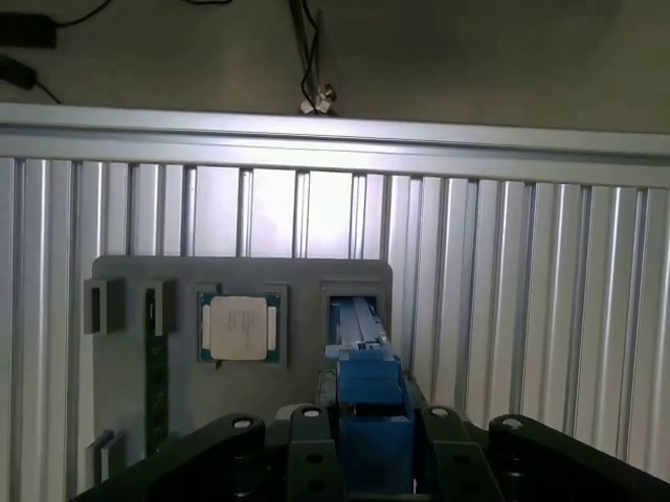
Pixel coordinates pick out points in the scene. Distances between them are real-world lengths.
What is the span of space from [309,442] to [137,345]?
9.15 inches

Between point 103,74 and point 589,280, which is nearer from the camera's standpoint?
point 589,280

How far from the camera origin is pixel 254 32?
109.2 centimetres

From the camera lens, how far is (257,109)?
1.096 metres

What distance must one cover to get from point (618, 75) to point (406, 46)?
1.898 feet

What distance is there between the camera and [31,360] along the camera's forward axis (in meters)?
0.287

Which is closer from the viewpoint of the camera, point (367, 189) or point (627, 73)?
point (367, 189)

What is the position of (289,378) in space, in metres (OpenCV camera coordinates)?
(-0.031, 0.084, 0.283)

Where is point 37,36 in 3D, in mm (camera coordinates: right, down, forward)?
(-775, -574, 1065)

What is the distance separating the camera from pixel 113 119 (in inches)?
10.96

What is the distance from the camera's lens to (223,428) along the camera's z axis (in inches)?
3.79

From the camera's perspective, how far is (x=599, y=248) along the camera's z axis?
0.945 ft

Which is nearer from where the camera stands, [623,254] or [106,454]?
[106,454]

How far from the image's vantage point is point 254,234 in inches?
11.18

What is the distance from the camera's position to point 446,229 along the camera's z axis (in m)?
0.287

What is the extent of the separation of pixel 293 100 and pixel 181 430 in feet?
3.187

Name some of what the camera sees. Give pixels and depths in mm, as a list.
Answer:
- disk (372, 392): 120 mm
